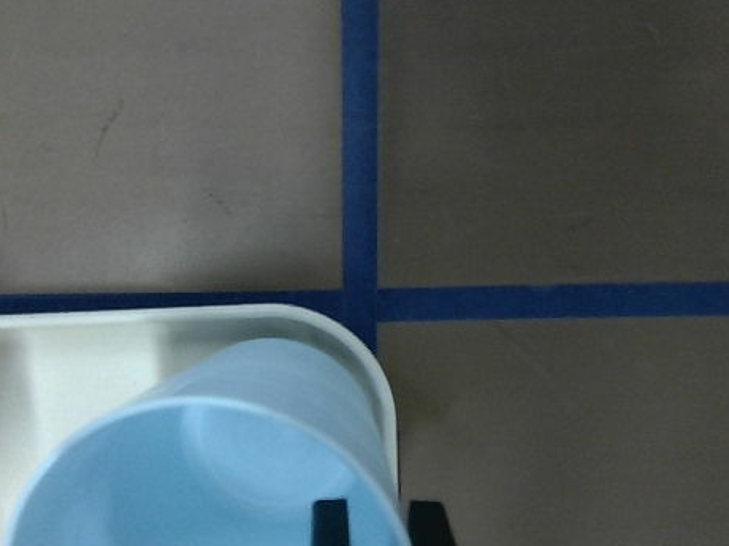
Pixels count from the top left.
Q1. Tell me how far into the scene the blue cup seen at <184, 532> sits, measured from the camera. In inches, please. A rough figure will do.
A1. 8 inches

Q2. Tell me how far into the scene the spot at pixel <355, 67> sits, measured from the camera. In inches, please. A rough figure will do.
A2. 8 inches

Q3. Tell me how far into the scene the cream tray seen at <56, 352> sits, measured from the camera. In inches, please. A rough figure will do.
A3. 8 inches

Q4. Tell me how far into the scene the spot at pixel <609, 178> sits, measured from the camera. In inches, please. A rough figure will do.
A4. 8 inches

